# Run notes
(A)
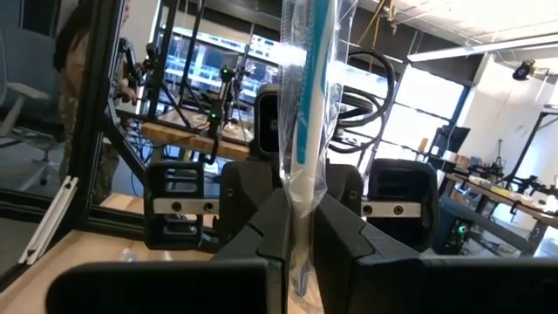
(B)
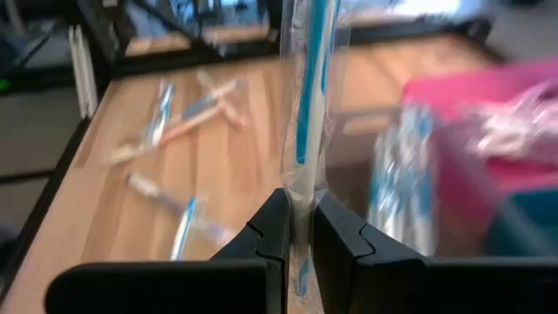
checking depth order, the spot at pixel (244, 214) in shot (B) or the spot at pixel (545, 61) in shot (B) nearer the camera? The spot at pixel (244, 214) in shot (B).
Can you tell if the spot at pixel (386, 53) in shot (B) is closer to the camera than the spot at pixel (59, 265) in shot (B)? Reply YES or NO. NO.
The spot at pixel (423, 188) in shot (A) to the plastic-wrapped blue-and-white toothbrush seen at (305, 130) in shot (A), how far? About 135 mm.
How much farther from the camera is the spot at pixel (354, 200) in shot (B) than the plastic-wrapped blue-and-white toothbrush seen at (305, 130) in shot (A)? 245 mm.
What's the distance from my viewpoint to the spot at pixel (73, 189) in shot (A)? About 512 mm.
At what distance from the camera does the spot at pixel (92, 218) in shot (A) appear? About 566 mm.
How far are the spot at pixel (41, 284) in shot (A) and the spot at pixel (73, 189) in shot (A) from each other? About 165 mm.
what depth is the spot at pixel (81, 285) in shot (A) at About 35 mm.
